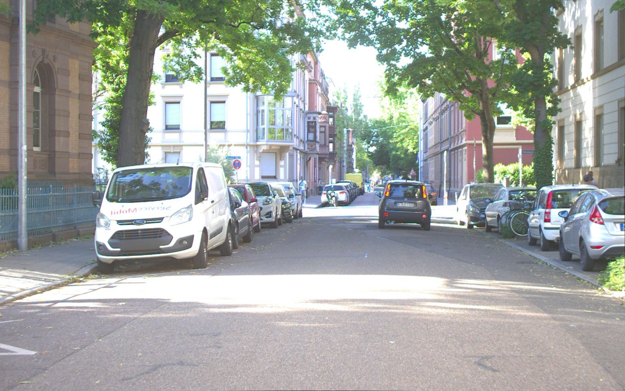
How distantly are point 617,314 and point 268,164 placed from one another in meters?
62.4

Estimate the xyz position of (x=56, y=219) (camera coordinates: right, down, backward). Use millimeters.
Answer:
(-5857, 641, -25715)

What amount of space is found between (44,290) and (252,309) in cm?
486

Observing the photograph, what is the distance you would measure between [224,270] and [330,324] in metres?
7.99

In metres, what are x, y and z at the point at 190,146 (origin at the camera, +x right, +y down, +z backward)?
(-8.18, -3.06, -76.28)

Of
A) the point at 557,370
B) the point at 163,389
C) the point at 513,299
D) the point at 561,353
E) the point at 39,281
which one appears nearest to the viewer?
the point at 163,389

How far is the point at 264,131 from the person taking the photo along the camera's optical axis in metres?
75.2

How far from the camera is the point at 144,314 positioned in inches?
512

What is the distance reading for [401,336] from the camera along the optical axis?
35.3 ft

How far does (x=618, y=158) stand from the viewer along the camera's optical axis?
35.8 meters

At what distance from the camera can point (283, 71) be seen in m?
55.1

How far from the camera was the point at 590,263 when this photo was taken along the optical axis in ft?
70.9

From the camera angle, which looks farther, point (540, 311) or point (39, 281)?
point (39, 281)

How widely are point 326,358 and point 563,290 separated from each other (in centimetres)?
763

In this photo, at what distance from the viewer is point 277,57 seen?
2078 inches

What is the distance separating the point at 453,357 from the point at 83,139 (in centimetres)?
3388

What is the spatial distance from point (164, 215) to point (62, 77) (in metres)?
21.6

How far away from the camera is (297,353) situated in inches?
386

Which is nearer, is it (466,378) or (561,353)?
(466,378)

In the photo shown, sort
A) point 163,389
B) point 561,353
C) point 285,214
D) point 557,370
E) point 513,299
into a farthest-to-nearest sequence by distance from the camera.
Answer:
point 285,214 > point 513,299 > point 561,353 > point 557,370 > point 163,389

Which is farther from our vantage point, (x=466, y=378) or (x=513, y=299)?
(x=513, y=299)

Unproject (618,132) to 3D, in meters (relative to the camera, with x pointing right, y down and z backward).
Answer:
(9.90, -1.89, -35.79)

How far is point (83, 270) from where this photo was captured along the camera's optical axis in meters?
19.5
